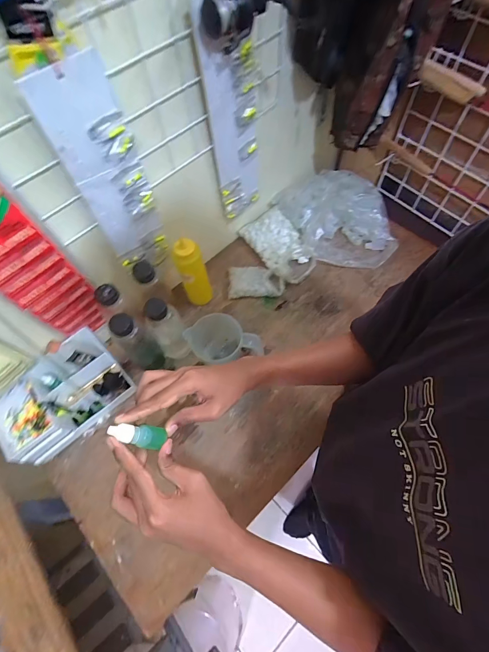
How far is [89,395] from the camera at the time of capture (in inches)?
26.28

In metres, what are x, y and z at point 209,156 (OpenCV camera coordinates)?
(-0.068, -0.326, 0.624)

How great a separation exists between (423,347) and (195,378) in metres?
0.230

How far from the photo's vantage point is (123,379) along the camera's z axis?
667 millimetres

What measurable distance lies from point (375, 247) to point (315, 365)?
512mm

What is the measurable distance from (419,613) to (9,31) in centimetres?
61.8

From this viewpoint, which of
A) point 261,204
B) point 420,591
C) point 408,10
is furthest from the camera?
point 261,204

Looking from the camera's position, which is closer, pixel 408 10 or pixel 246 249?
pixel 408 10

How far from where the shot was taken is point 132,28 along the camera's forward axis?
39.3cm

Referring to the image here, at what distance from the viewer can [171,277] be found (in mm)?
779

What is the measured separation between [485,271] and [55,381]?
0.713 meters

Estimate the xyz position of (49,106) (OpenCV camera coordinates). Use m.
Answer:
(-0.220, -0.249, 0.368)

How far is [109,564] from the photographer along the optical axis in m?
0.566

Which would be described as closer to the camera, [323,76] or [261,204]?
[323,76]

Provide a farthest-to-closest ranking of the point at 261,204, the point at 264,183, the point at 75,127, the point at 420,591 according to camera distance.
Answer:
the point at 261,204 → the point at 264,183 → the point at 75,127 → the point at 420,591

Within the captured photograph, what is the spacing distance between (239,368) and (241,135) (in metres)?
0.455

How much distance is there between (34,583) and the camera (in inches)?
19.20

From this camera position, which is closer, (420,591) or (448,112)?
(420,591)

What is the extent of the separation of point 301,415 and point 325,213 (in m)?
0.489

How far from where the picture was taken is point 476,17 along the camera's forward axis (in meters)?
0.517

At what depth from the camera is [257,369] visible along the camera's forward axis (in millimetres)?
411

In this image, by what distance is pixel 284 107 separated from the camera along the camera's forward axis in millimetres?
647

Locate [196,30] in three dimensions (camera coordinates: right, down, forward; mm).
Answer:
(-64, -390, 428)
